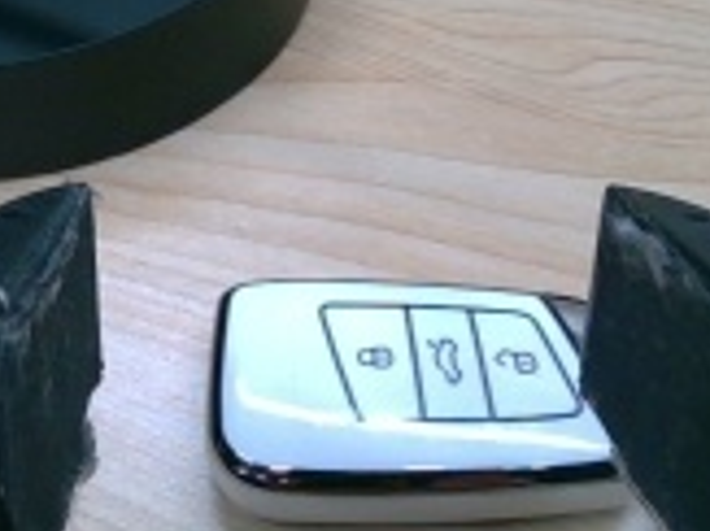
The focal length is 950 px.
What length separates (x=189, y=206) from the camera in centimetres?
19.0

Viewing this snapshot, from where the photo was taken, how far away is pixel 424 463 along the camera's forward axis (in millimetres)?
140

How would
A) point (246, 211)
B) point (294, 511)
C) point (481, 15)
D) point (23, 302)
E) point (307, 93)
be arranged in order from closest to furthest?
point (23, 302) → point (294, 511) → point (246, 211) → point (307, 93) → point (481, 15)

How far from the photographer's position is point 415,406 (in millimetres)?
145

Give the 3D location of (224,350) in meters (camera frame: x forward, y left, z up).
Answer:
(0.152, 0.021, -0.014)

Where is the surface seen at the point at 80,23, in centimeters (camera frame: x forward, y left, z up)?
(22.1, 6.6, 5.8)

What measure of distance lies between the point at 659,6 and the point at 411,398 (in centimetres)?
14.1

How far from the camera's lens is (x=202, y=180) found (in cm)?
19.5

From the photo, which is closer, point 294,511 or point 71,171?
point 294,511

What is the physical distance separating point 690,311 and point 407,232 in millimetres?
103

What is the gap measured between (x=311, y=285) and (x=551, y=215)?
5.8cm

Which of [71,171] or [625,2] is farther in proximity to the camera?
[625,2]

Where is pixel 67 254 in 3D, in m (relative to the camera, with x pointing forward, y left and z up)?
(0.089, 0.028, 0.001)

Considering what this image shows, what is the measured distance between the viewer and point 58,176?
0.636 ft

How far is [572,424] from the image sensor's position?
0.475 feet

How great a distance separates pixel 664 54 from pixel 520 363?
0.109 m

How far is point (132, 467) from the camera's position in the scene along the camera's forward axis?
0.505 ft

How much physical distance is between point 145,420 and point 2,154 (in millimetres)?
66

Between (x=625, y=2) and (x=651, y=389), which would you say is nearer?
(x=651, y=389)

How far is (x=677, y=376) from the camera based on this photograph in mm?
90

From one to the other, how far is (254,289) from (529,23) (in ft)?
0.365

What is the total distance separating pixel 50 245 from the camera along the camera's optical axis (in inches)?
3.43

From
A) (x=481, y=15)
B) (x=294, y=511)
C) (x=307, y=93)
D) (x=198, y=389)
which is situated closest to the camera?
(x=294, y=511)
